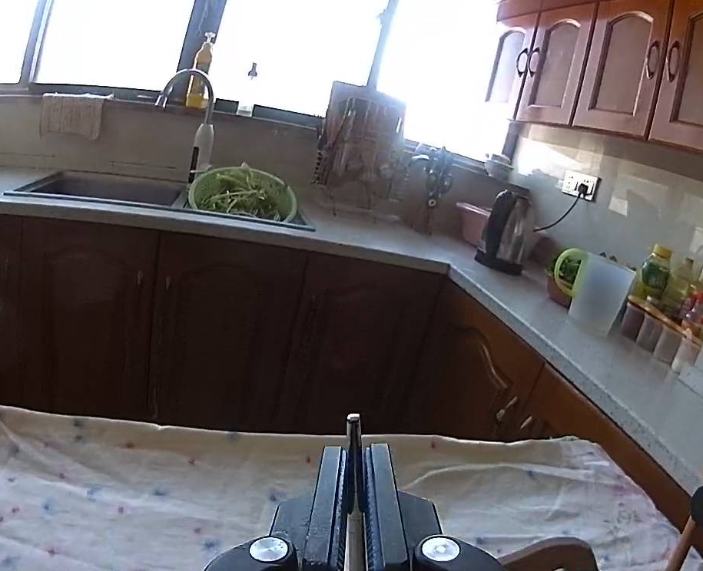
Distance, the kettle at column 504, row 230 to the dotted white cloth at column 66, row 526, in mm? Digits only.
1228

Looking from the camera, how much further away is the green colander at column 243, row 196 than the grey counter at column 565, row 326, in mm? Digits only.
350

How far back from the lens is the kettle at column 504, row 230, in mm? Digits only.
1269

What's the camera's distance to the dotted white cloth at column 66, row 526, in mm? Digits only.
271

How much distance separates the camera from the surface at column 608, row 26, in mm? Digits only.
1034

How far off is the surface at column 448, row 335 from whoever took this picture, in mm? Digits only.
1151

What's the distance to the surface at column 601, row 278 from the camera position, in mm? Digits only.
918

